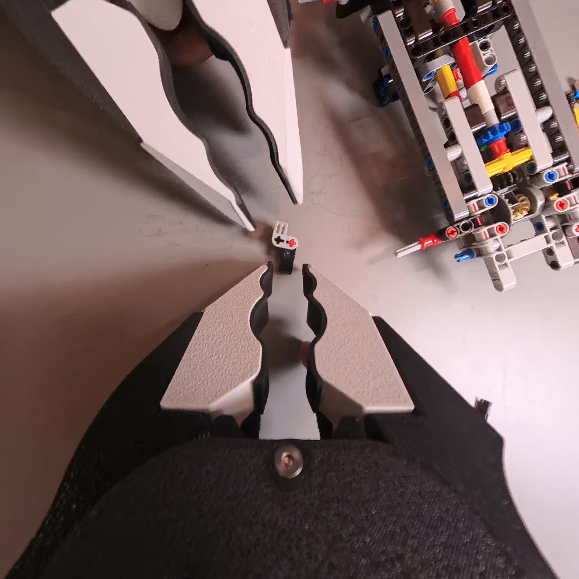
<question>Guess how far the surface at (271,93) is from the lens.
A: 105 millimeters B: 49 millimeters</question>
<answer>A: 105 millimeters</answer>
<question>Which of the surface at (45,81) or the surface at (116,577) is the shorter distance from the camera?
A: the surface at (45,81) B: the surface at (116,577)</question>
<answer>B: the surface at (116,577)</answer>
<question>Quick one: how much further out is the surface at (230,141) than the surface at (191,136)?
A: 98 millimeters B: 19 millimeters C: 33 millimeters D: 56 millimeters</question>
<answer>D: 56 millimeters</answer>
